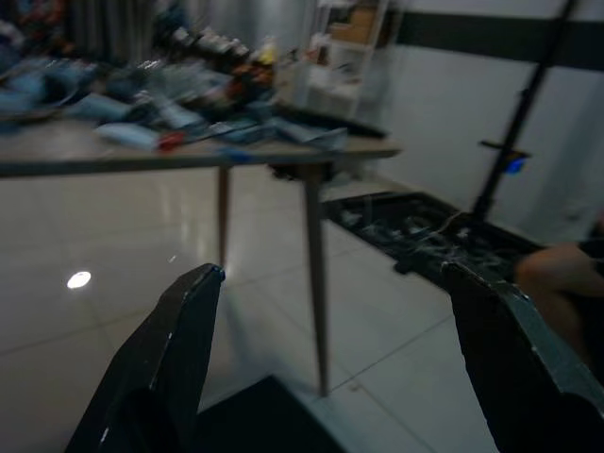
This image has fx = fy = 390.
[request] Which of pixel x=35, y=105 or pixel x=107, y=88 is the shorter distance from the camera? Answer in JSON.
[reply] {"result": "pixel x=35, y=105"}
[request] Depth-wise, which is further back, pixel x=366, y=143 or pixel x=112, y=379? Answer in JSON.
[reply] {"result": "pixel x=366, y=143"}
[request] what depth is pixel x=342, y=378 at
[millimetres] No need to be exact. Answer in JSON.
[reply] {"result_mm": 1180}
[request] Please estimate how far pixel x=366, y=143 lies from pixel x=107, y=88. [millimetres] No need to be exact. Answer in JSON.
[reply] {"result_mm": 548}
